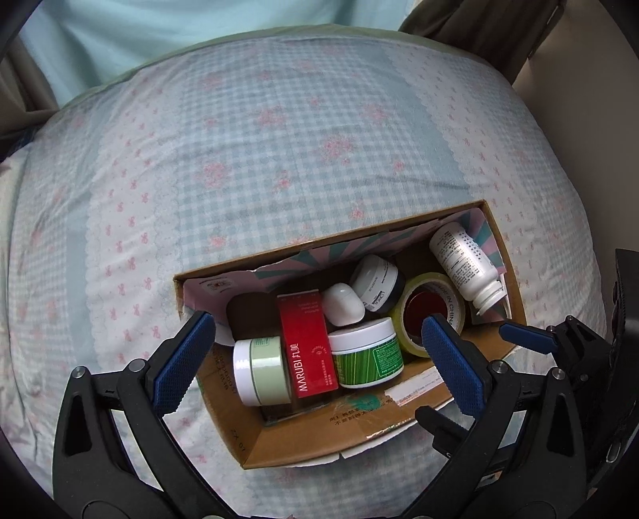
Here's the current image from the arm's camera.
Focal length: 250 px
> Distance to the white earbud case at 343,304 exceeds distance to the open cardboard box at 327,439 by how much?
2.7 inches
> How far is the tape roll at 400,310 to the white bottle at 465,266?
3.3 inches
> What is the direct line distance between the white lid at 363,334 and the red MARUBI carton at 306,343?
2.1 inches
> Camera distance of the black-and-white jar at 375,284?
9.0 inches
